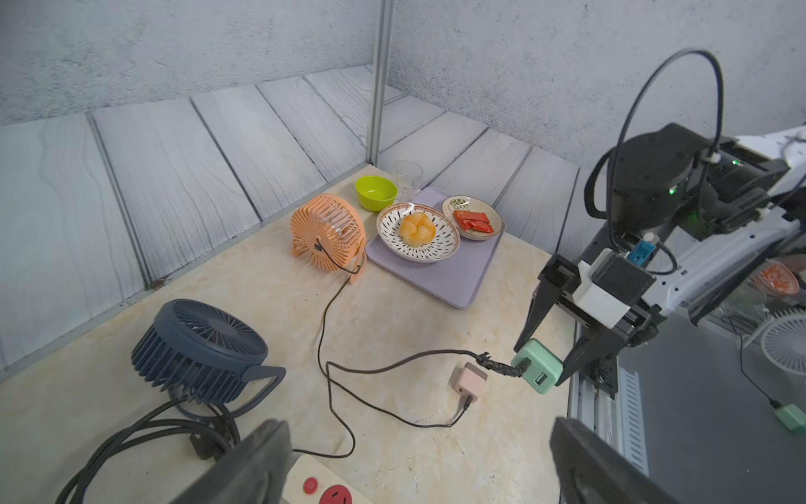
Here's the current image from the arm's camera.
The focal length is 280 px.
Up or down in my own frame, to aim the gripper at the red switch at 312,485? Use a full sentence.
In the end effector's frame, pointing straight at the red switch at 312,485 requires the gripper to move down.
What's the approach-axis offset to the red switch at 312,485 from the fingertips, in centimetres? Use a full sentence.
Moving straight along its axis, the tool tip reaches the level of the red switch at 312,485 after 12.0 centimetres.
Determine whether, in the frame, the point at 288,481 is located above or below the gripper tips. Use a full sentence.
In the frame, the point at 288,481 is below the gripper tips.
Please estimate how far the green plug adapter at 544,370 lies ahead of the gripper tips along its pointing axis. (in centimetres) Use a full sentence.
Along the tool axis, the green plug adapter at 544,370 sits beyond the tool tip by 13.1 centimetres.
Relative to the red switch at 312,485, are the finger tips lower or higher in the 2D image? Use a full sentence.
In the 2D image, the finger tips appear higher than the red switch at 312,485.
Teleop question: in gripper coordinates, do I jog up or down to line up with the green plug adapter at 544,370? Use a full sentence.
In the gripper's frame, the vertical direction toward the green plug adapter at 544,370 is down.
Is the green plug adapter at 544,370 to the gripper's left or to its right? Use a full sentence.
To reach the green plug adapter at 544,370, the hand has to go right.
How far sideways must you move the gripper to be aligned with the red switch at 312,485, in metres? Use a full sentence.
Laterally, the red switch at 312,485 lies away from the gripper tips by 0.115 metres to the left.
